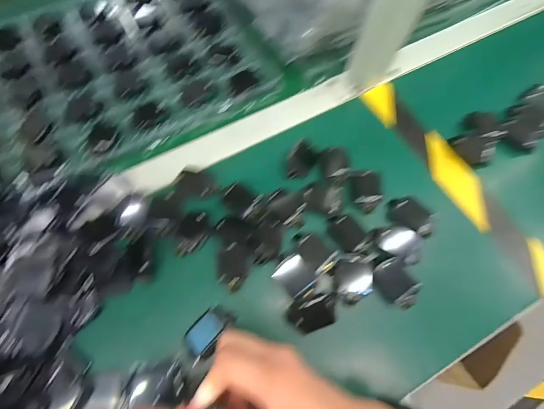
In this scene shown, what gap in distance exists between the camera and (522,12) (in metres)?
0.502

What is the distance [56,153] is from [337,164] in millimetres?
341

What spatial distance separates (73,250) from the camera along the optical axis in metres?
0.297

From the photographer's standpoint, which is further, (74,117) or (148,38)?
(148,38)

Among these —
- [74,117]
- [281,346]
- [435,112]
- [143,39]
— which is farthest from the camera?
[435,112]

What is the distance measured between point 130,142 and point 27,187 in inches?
4.81

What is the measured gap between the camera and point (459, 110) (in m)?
0.729

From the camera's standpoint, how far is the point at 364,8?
338mm

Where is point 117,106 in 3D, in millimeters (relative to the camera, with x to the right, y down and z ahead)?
(-209, -133, 387)

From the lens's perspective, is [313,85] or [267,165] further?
[313,85]

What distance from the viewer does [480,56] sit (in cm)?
66.2

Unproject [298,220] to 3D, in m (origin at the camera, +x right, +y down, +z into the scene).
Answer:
(0.028, 0.016, 0.342)

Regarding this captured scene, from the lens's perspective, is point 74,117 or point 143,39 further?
point 143,39

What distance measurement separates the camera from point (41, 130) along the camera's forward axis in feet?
1.183

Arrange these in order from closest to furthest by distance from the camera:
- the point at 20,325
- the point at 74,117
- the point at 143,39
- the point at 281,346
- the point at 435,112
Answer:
1. the point at 281,346
2. the point at 20,325
3. the point at 74,117
4. the point at 143,39
5. the point at 435,112

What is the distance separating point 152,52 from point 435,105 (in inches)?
25.71

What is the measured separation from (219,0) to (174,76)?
0.160 m

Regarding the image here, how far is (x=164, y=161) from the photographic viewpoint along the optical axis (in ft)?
1.207

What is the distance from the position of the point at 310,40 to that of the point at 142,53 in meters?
0.237

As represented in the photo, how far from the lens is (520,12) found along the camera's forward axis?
1.644 feet

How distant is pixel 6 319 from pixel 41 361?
5.0 centimetres

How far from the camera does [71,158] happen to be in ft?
1.119

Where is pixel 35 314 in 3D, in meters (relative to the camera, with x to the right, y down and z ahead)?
(-0.223, 0.101, 0.274)
